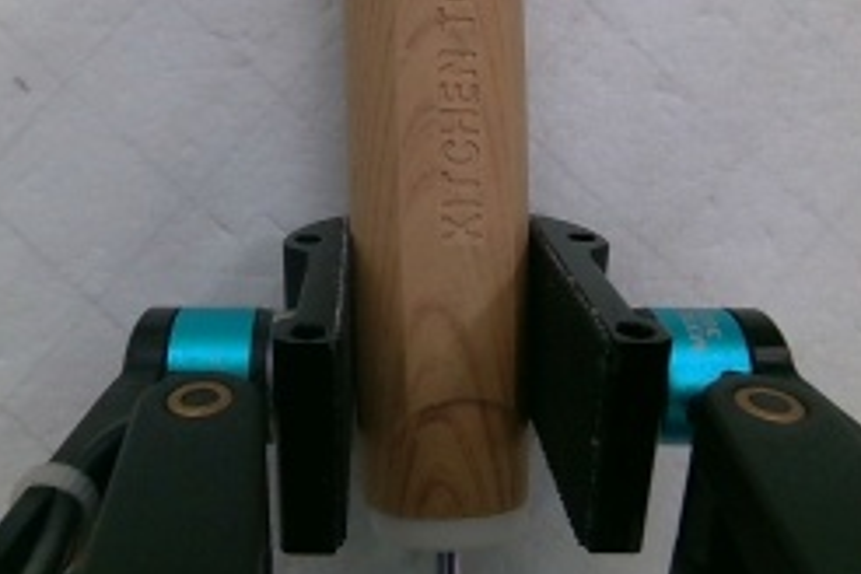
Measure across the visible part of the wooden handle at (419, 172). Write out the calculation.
Real size ≈ 1.9 cm
Endpoints: (350, 174), (521, 170)
Apparent size = √((521 − 350)² + (174 − 170)²) = 171 px
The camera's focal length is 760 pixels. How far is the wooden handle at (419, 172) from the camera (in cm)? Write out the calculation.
Depth = focal length × real size ÷ apparent size = 760 × 1.9 ÷ 171 = 8.4 cm
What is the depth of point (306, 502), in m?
0.071
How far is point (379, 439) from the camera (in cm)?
8.2
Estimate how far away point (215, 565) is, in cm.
5.1
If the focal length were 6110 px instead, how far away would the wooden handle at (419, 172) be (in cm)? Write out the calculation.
Depth = focal length × real size ÷ apparent size = 6110 × 1.9 ÷ 171 = 67.9 cm
